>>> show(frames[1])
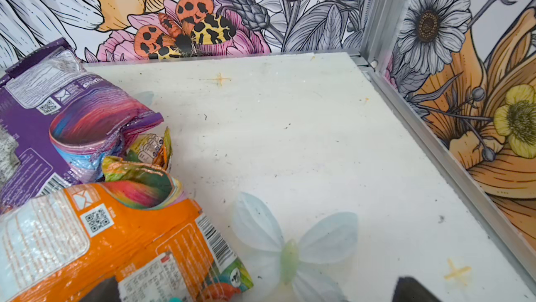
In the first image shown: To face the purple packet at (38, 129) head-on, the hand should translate 0.149 m left and 0.003 m up.
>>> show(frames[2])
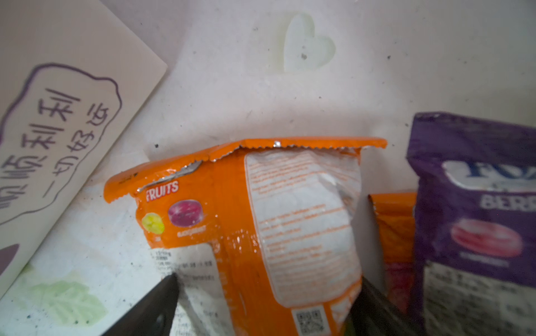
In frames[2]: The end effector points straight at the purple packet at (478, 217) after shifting 0.081 m right and 0.044 m up.
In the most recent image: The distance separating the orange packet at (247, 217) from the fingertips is 0.042 m.
